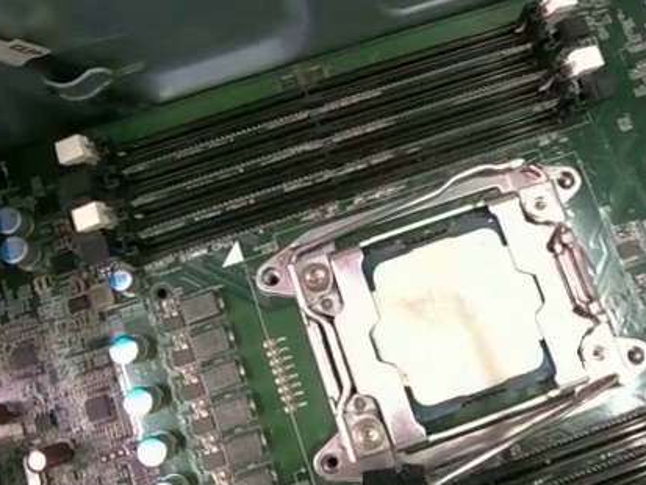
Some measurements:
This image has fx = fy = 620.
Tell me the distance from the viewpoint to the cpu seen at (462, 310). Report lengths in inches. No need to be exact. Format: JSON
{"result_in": 7}

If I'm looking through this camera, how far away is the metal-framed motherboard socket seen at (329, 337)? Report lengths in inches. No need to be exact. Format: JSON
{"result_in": 7}

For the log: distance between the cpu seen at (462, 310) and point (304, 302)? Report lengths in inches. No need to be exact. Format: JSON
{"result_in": 2}

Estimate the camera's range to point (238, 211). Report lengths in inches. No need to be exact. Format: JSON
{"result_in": 7}

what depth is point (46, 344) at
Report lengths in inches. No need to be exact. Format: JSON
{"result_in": 7}

